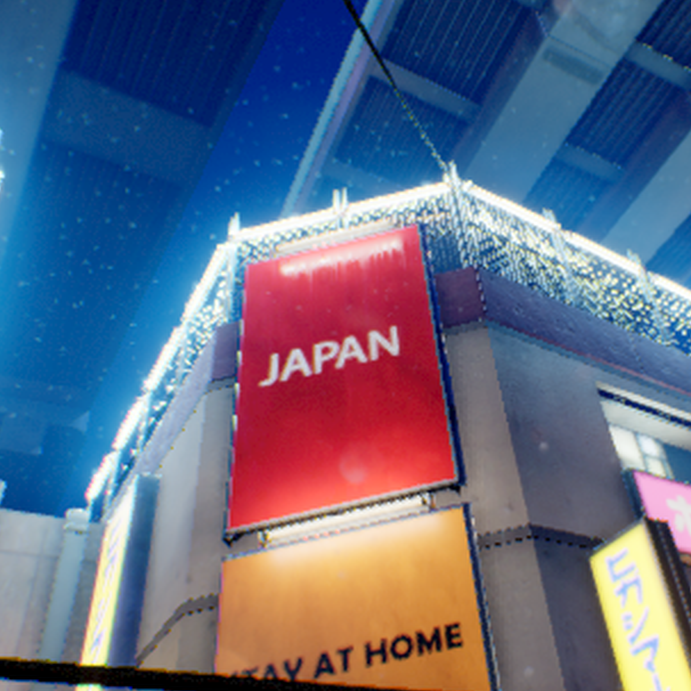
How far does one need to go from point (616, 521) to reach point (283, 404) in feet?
14.0

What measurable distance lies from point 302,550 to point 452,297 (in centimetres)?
392

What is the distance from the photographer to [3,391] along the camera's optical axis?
31754mm

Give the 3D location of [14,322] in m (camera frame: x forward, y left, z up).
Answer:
(29.45, 11.54, 0.71)

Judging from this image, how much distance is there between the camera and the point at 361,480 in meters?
8.15

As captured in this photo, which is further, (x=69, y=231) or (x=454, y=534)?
(x=69, y=231)

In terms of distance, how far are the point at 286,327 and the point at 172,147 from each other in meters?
15.3

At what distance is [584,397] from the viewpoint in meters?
9.35

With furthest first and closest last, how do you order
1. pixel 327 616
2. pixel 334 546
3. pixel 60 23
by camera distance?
pixel 60 23
pixel 334 546
pixel 327 616

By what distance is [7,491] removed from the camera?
32.8 meters

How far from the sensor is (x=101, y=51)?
21.8 m

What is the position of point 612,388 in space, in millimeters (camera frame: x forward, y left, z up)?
(9902, -3855, -638)

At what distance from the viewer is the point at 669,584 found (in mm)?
6412

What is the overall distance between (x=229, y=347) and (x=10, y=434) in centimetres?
2351

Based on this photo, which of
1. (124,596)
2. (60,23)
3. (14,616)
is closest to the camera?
(124,596)

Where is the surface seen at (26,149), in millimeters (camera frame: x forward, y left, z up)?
(22102, 8297, 5240)

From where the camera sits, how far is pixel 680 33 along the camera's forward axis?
767 inches

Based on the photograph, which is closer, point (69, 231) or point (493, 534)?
point (493, 534)

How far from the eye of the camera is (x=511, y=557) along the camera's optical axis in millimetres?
7211

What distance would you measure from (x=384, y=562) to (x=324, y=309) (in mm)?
3840

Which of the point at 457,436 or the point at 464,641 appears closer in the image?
the point at 464,641

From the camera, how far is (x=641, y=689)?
20.7ft

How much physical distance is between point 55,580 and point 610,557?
801 centimetres
